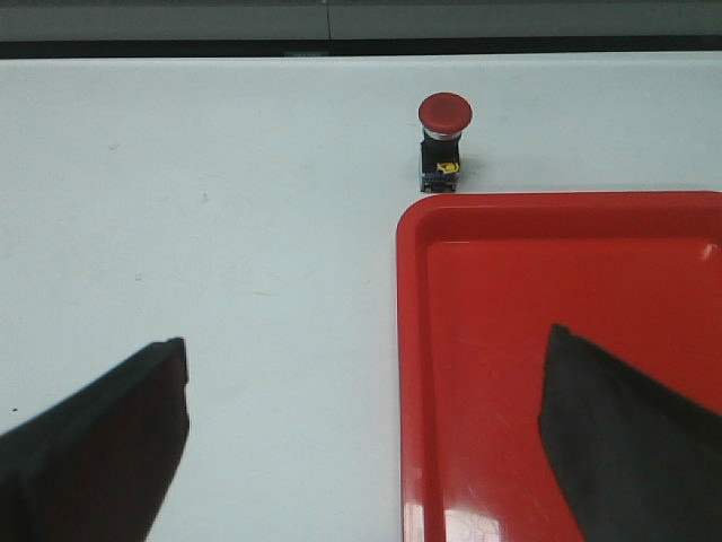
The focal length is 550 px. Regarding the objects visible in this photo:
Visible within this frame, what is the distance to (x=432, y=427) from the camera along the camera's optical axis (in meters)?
0.348

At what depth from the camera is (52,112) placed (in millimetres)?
497

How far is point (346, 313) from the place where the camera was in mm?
396

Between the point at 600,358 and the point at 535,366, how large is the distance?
28.6 cm

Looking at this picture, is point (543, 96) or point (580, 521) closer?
point (580, 521)

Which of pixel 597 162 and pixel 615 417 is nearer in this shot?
pixel 615 417

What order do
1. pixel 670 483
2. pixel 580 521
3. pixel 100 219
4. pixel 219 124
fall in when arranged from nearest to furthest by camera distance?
pixel 670 483, pixel 580 521, pixel 100 219, pixel 219 124

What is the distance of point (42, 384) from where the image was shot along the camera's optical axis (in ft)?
1.223

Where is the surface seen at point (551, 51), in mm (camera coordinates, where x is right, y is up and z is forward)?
(180, 187, 532)

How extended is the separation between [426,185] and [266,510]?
257 millimetres

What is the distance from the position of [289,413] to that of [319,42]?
0.345 meters

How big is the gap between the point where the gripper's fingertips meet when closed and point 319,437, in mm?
252

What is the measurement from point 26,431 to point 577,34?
548mm

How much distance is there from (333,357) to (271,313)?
0.184ft

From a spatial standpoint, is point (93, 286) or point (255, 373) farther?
point (93, 286)

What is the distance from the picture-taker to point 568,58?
0.529 meters

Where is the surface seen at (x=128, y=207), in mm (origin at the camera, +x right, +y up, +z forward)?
(-186, 33, 446)

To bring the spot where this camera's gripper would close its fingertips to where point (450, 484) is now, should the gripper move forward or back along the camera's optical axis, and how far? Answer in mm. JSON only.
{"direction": "forward", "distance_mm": 217}

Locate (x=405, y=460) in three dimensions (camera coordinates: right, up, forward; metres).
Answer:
(0.025, -0.122, 0.321)

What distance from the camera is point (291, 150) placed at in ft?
1.559

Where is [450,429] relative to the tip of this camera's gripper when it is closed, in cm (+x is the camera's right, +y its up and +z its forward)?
(5.6, -8.0, 23.3)

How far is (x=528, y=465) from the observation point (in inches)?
13.34

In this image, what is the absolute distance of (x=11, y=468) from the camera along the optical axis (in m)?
0.067

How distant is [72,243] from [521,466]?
1.170 ft

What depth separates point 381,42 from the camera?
0.527m

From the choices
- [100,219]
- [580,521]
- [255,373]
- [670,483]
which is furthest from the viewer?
[100,219]

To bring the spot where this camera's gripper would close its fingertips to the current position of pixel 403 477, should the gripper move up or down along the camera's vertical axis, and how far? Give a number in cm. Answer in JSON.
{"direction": "down", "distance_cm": 9.7}
